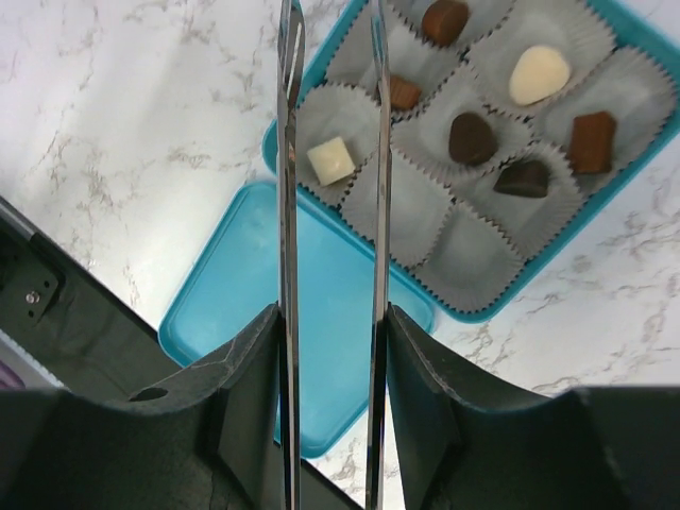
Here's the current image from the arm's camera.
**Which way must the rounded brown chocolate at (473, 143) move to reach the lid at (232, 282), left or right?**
left

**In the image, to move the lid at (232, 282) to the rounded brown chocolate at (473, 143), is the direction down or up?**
up

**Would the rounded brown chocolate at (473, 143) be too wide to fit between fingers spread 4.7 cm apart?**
nope

